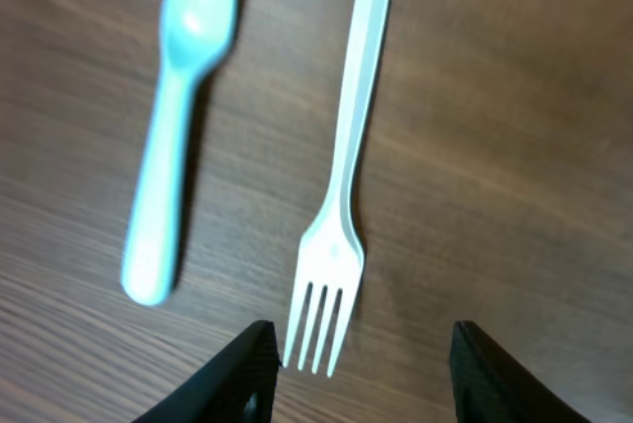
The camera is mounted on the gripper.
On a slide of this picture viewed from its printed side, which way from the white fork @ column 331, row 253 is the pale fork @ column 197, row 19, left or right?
Left
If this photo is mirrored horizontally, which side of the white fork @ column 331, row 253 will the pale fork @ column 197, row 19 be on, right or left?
Right
